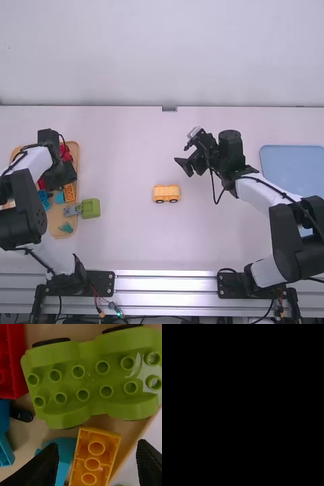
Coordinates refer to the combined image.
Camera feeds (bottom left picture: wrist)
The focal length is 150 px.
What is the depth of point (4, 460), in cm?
13.2
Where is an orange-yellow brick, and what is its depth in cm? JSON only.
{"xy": [92, 464], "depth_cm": 12.2}
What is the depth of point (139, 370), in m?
0.095
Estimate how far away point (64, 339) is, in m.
0.096
